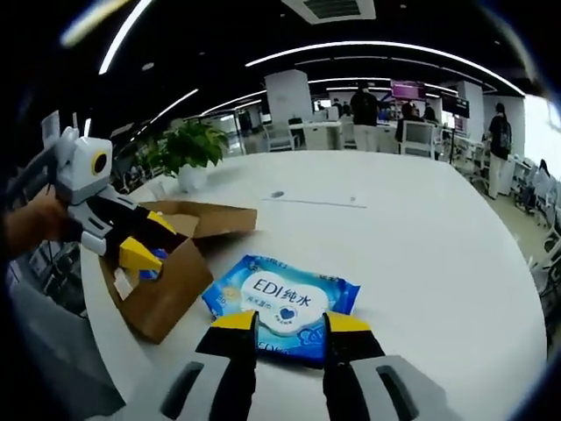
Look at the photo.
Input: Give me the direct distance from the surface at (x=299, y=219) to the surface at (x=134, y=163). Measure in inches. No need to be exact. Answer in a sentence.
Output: Measured in 3D, the distance from the surface at (x=299, y=219) to the surface at (x=134, y=163) is 257 inches.
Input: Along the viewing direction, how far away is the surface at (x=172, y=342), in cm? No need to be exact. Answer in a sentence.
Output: The estimated depth of the surface at (x=172, y=342) from the camera is 19 centimeters.
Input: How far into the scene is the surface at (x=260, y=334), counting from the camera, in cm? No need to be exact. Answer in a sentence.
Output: Relative to the camera, the surface at (x=260, y=334) sits at a depth of 17 centimeters.
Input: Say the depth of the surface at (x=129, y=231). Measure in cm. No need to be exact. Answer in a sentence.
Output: The distance between the lens and the surface at (x=129, y=231) is 17 centimeters.
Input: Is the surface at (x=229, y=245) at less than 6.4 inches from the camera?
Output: No
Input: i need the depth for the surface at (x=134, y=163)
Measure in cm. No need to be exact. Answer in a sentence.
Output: The surface at (x=134, y=163) is at a depth of 415 centimeters.
